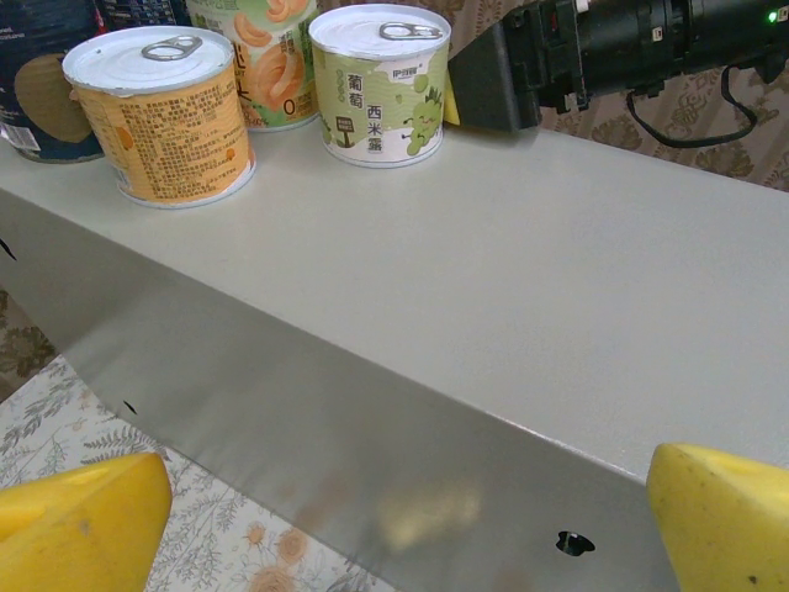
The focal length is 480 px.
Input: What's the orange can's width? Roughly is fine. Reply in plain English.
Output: The orange can has a width of 68 mm.
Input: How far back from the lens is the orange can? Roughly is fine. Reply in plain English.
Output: Along the camera's viewing axis, the orange can is 210 mm out.
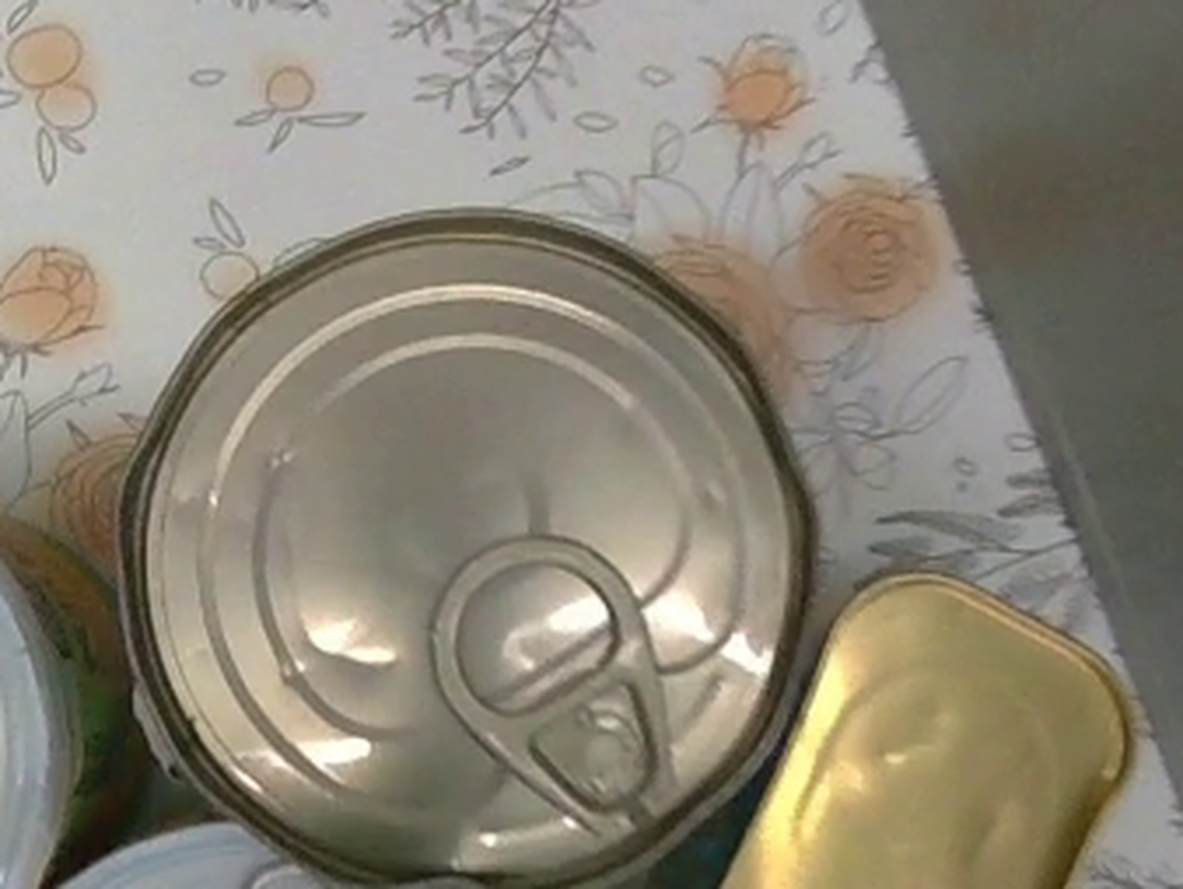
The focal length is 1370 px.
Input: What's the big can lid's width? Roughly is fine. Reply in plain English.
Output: The big can lid has a width of 74 mm.
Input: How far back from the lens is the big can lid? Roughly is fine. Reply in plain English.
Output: Along the camera's viewing axis, the big can lid is 146 mm out.
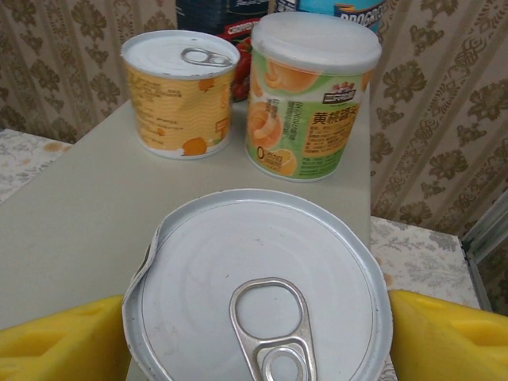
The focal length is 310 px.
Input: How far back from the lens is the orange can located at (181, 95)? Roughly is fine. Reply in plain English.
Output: Along the camera's viewing axis, the orange can located at (181, 95) is 185 mm out.
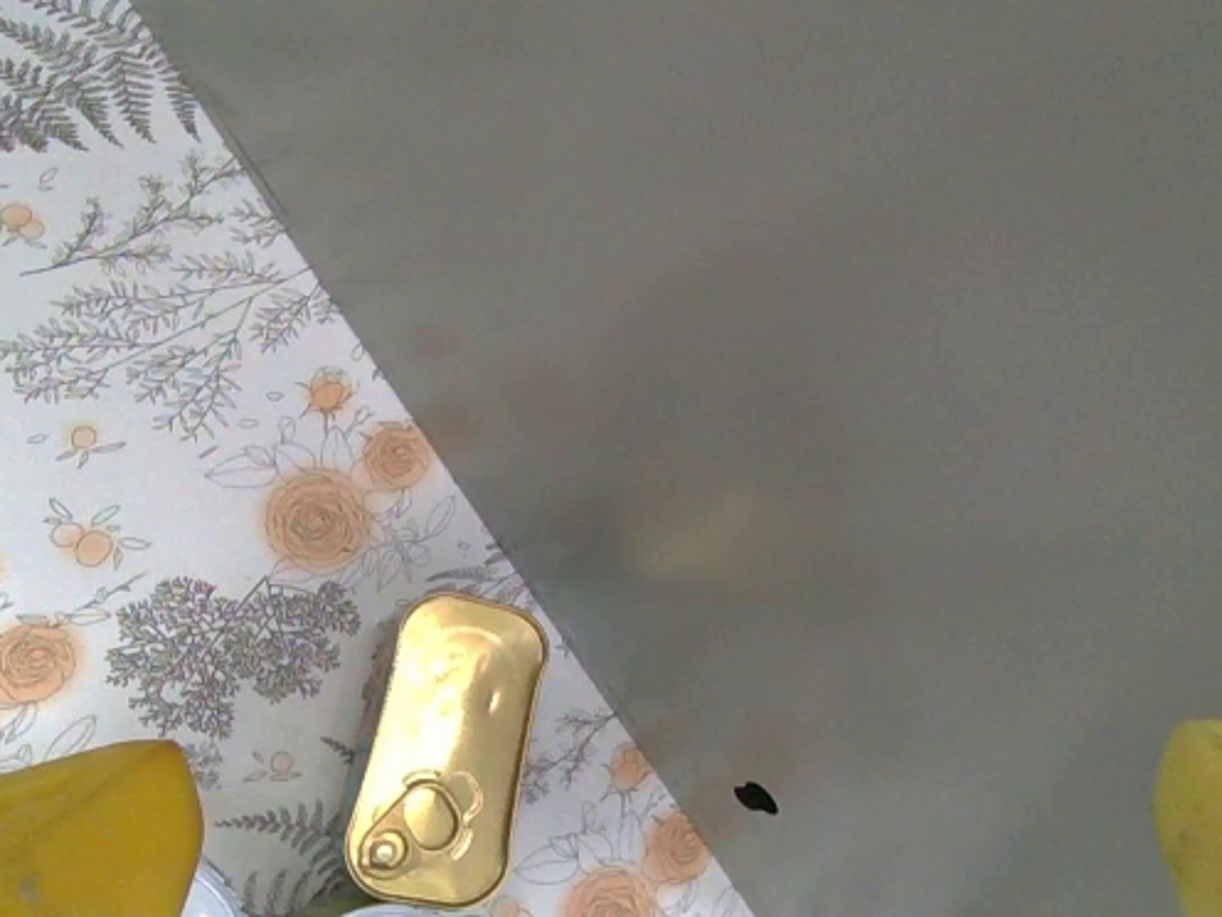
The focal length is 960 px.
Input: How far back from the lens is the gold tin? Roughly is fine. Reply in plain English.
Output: Along the camera's viewing axis, the gold tin is 325 mm out.
